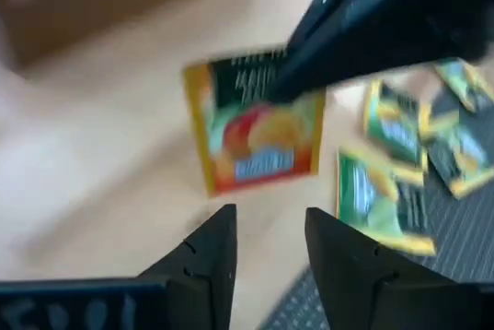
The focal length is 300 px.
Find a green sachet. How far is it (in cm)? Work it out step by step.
Location: (459, 159)
Edge pixels: (440, 132), (478, 186)
Apparent size = sqrt((478 - 440)**2 + (186 - 132)**2) = 66 px
Actual size ~ 5.6 cm
Depth = focal length * actual size / apparent size = 300 * 5.6 / 66 = 25.5 cm
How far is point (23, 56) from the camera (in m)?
0.163
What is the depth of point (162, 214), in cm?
15.7
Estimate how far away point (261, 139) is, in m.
0.145
